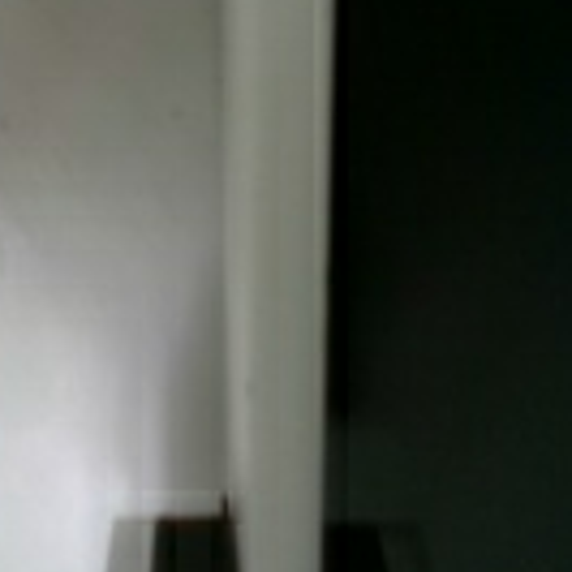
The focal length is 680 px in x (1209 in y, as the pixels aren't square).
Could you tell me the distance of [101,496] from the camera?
0.255 feet

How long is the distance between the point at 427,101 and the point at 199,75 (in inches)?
1.00

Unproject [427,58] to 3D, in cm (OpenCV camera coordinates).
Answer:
(1.5, -1.4, 7.5)

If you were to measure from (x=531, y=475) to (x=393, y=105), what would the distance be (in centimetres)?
3.3

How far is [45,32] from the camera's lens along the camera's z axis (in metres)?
0.066

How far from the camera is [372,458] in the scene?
8.4 cm

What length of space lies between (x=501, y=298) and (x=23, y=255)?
55 millimetres

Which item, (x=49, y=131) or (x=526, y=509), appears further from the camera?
(x=526, y=509)

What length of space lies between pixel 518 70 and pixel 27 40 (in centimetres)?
5.3

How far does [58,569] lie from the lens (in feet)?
0.258

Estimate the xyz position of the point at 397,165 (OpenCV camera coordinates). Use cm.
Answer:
(1.2, -0.8, 7.7)

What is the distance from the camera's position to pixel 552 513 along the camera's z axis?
0.297ft

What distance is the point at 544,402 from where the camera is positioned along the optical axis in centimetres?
8.7

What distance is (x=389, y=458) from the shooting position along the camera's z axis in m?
0.085

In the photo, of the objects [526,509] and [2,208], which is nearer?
[2,208]

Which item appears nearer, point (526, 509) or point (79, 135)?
point (79, 135)

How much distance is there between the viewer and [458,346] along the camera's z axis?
8.3 centimetres

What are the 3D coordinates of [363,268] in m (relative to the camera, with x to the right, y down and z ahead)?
(0.009, -0.001, 0.079)

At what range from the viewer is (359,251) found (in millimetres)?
79
